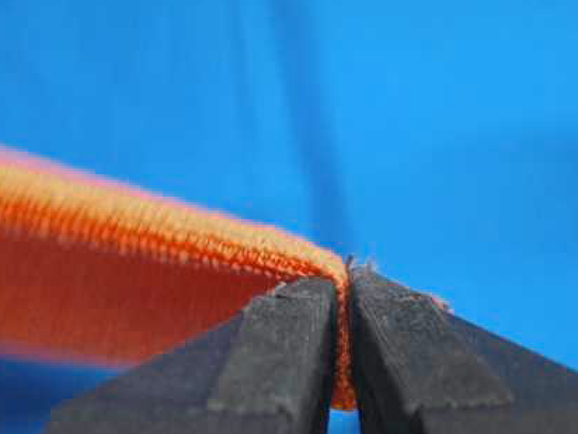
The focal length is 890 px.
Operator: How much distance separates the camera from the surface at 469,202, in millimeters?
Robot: about 352 millimeters
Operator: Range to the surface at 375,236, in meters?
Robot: about 0.346 meters
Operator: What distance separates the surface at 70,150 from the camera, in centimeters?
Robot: about 35.8 centimeters
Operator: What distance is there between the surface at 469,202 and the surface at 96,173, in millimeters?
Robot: about 148 millimeters
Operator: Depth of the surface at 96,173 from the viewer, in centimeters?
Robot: about 35.5 centimeters
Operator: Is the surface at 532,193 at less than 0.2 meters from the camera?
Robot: no
